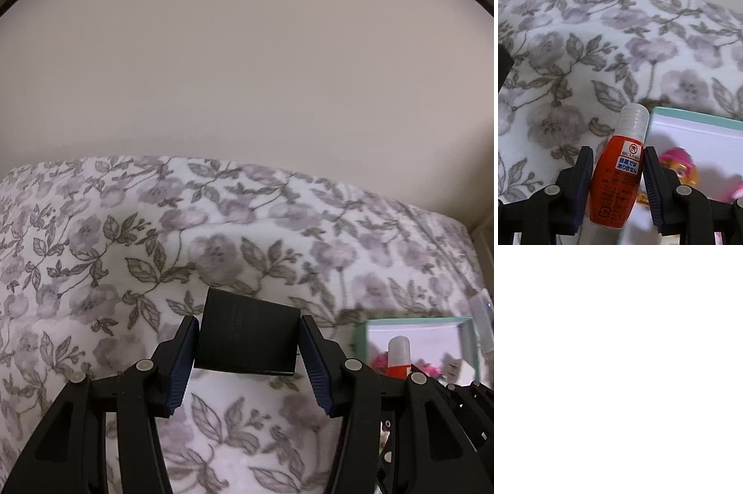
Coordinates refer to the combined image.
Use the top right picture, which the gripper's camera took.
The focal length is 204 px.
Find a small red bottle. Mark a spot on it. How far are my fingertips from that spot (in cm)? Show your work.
Where the fingertips would meet: at (617, 154), depth ≈ 12.9 cm
Small red bottle: at (616, 182), depth ≈ 10.1 cm
Forward = object depth - fingertip depth = 10.1 - 12.9 = -2.8 cm
Right of the fingertips ≈ 0.0 cm
Down from the fingertips ≈ 0.8 cm
Total distance = √(forward² + right² + down²) = √((-2.8)² + 0.0² + 0.8²) = 2.9 cm
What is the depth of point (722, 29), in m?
0.287
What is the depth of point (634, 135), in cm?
11.4
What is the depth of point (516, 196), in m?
0.186
